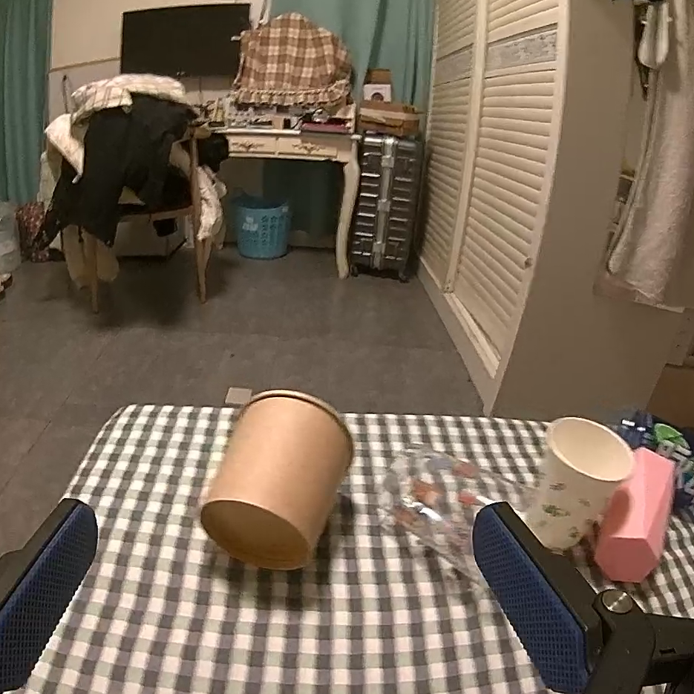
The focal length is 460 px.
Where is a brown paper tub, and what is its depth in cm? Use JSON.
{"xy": [277, 479], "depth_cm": 25.9}
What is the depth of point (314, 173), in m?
2.328
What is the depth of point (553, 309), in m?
1.071
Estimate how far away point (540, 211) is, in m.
0.972
